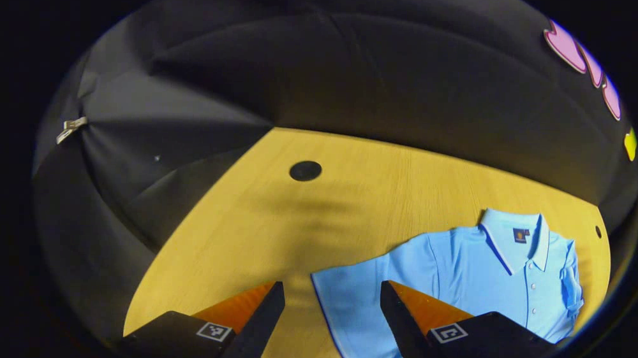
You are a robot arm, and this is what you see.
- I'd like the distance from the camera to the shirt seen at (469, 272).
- 15.9 cm
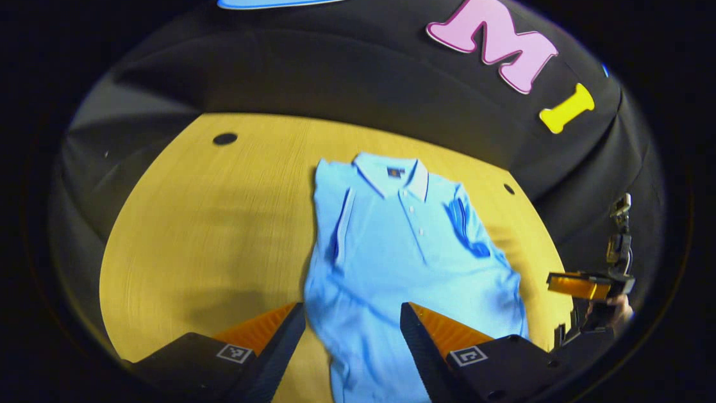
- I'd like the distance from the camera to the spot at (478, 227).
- 35.0 cm
